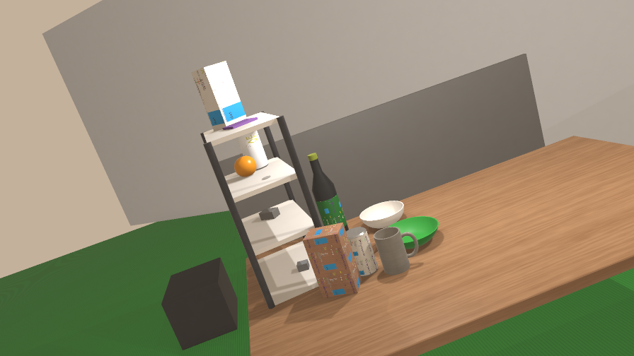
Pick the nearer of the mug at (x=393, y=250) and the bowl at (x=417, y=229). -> mug
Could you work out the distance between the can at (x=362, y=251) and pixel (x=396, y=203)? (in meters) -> 0.4
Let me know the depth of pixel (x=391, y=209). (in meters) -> 1.6
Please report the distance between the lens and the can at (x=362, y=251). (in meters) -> 1.2
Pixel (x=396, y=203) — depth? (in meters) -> 1.6
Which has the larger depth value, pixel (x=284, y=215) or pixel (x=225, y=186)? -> pixel (x=284, y=215)
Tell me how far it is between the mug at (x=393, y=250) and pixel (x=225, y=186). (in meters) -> 0.5
